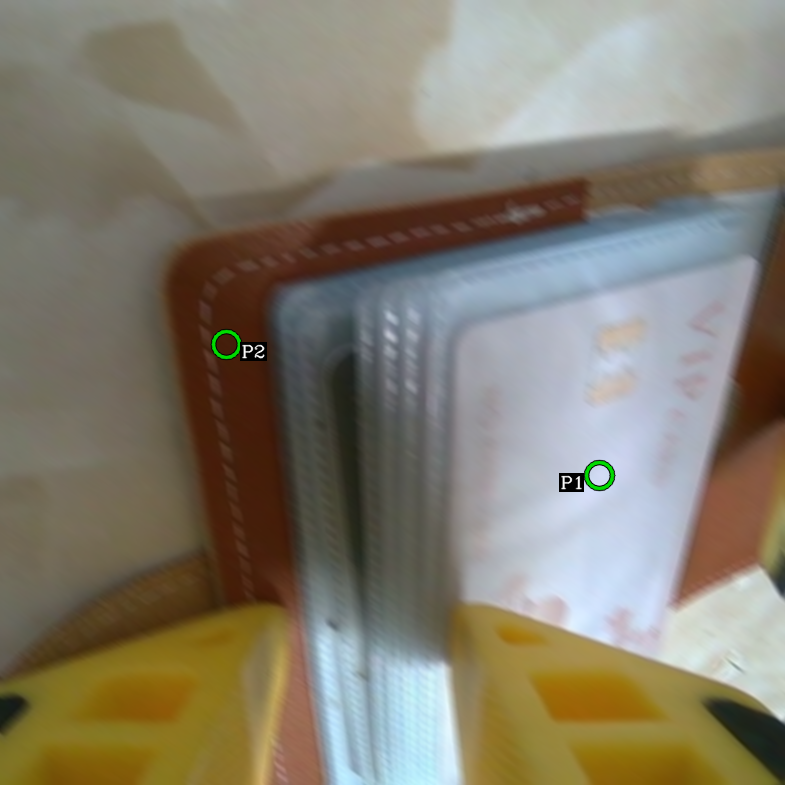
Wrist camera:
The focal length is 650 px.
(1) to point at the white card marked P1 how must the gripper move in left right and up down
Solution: Right by 35 millimetres, up by 19 millimetres
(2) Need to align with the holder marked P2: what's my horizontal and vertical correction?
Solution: Left by 16 millimetres, up by 46 millimetres
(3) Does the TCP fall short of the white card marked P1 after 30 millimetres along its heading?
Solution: No
